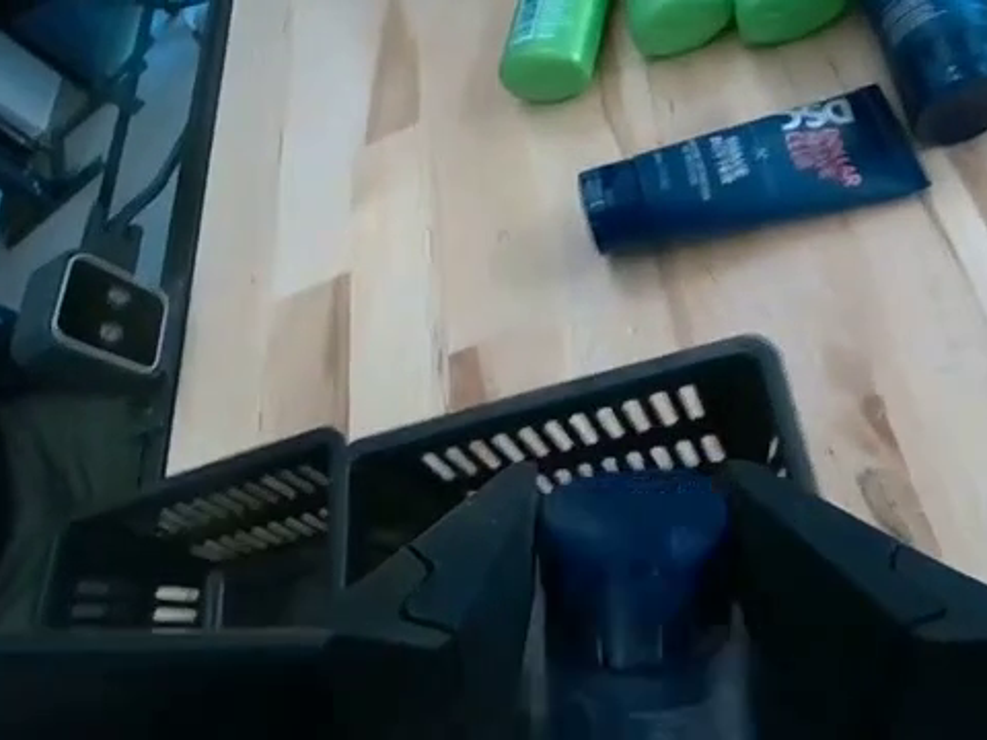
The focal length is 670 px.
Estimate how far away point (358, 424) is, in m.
0.24
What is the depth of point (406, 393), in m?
0.24
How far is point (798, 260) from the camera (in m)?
0.20
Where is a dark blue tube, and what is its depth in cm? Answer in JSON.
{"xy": [817, 161], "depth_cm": 20.2}
